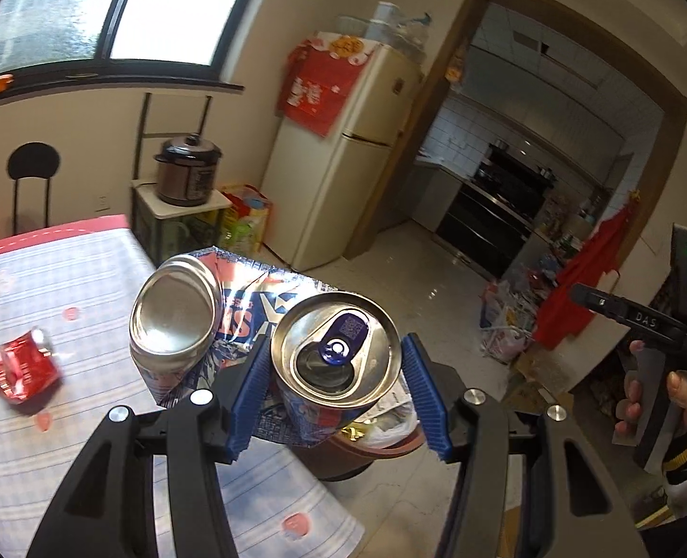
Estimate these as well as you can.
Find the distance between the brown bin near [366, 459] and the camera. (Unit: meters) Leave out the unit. 0.36
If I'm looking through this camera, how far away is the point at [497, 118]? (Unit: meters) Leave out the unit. 2.71
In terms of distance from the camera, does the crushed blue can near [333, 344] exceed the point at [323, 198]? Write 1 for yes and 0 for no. 0
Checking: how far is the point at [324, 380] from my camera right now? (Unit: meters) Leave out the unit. 0.11
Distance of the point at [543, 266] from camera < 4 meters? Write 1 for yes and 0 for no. 1
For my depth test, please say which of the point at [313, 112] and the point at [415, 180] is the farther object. point at [415, 180]
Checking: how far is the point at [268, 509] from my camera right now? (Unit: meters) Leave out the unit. 0.20
